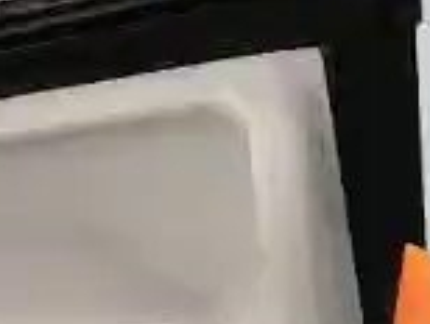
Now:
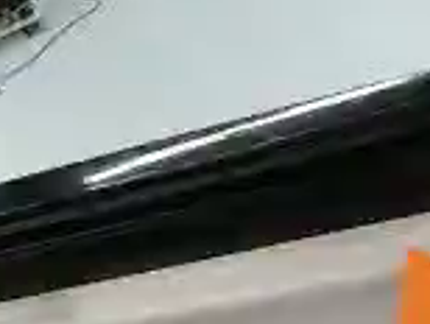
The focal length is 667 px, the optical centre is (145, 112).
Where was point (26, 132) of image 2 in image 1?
out of view
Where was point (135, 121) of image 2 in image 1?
hidden
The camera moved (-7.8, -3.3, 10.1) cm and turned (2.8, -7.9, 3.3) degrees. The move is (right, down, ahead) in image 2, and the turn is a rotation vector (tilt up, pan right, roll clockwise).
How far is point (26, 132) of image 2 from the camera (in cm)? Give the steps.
In image 1: out of view, so can't triangulate
Depth ~ 232.1 cm
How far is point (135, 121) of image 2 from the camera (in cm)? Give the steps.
In image 1: hidden, so can't triangulate
Depth ~ 208.2 cm
